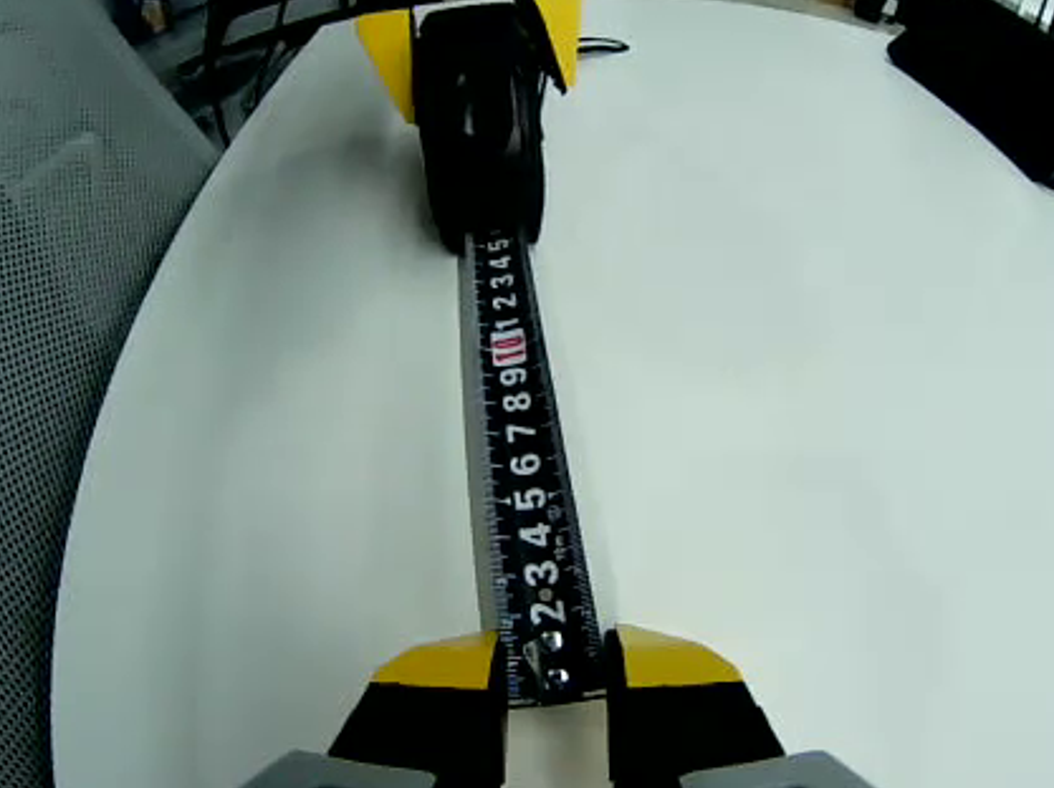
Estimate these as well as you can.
- the tape measure width, estimated: 0.022 m
